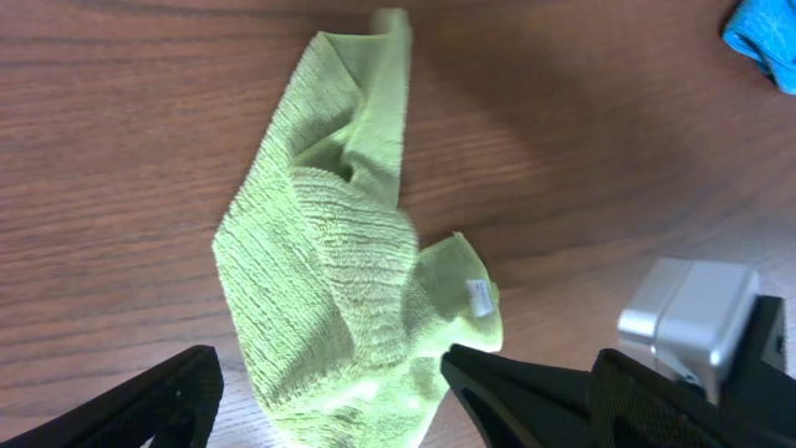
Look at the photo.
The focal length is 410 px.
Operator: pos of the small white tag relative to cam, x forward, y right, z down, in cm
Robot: (25.2, 5.0, 5.0)
